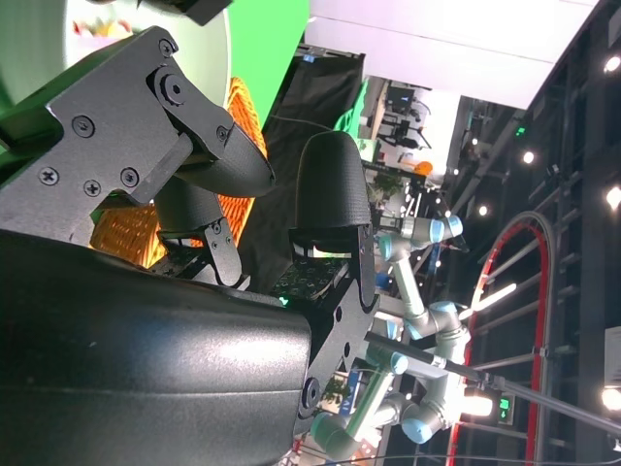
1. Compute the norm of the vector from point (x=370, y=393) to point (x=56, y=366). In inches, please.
About 61.1 inches apart.
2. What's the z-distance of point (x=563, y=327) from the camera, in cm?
I'd say 359.6 centimeters.
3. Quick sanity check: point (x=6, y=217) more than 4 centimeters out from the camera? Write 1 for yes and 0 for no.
1
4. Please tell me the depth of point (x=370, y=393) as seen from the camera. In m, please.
1.469 meters or so.
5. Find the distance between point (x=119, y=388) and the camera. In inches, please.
About 2.8 inches from the camera.
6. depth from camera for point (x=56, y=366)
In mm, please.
It's 65 millimeters away.
